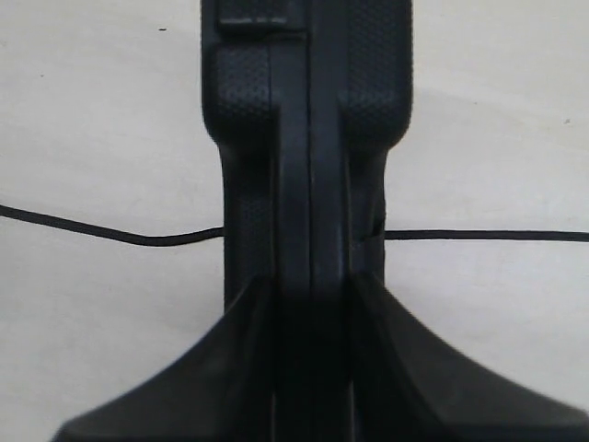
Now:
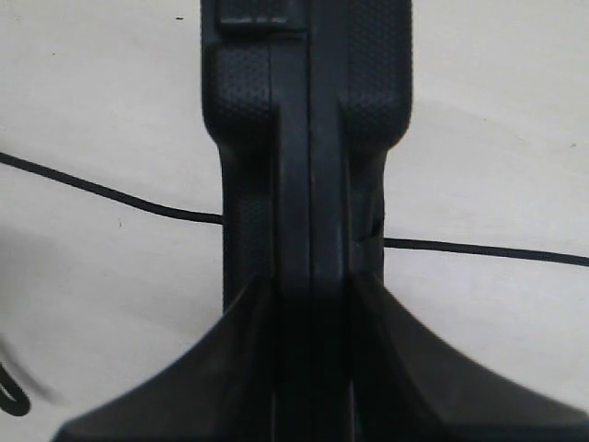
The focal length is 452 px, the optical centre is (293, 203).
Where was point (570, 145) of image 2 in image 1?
[565, 122]
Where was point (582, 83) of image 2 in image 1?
[572, 59]
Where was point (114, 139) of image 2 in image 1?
[109, 154]
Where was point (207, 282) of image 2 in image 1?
[212, 288]
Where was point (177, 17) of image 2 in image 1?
[160, 29]
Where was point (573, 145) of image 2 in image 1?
[568, 121]
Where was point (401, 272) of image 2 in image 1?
[404, 263]
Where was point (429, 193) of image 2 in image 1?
[427, 182]
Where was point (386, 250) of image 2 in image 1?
[387, 244]
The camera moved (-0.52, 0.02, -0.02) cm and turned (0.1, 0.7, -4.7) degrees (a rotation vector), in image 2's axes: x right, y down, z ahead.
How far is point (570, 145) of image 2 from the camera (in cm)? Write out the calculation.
Match in image 1: (565, 122)
Lens distortion: small
With the camera's turn undone = (565, 122) rotated by (-0.1, -0.7, 4.7) degrees = (563, 146)
Shift in x = 563 − 570 = -7 px, too small to triangulate
Depth ≈ 34.0 cm
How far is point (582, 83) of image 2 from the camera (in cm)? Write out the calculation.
Match in image 1: (572, 59)
Lens distortion: small
With the camera's turn undone = (572, 59) rotated by (-0.1, -0.7, 4.7) degrees = (575, 84)
Shift in x = 575 − 582 = -7 px, too small to triangulate
Depth ≈ 34.3 cm
